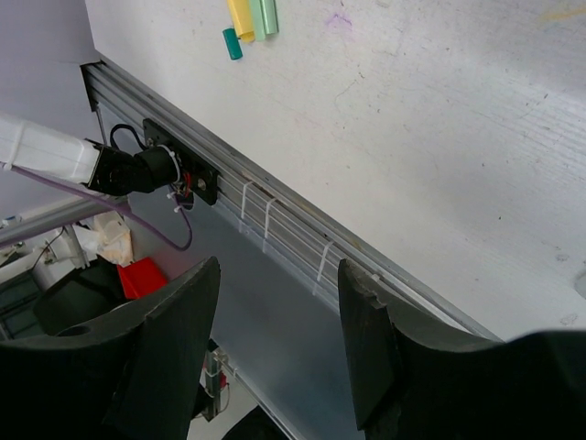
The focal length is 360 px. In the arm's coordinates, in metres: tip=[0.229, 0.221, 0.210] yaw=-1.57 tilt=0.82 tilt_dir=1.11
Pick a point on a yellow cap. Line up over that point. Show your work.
Yellow cap: at (243, 25)
Going straight down, the gripper lands at: (466, 149)
Gap right in the picture ≈ -0.226 m
Gap up in the picture ≈ 0.075 m
Picture right, in the arm's axes = (cos(yaw), sin(yaw)) = (cos(-1.57), sin(-1.57)) = (0.001, -1.000)
Picture up, in the arm's axes = (-sin(yaw), cos(yaw)) = (1.000, 0.001)
Move = gap right × picture right + gap up × picture up = -0.226 × (0.001, -1.000) + 0.075 × (1.000, 0.001) = (0.075, 0.226) m
Goal = tip + move = (0.229, 0.221) + (0.075, 0.226) = (0.304, 0.447) m
Length of the move = √(0.075² + 0.226²) = 0.238 m
Lined up before the move (within 0.02 m)? 0.238 ≥ 0.02, so no
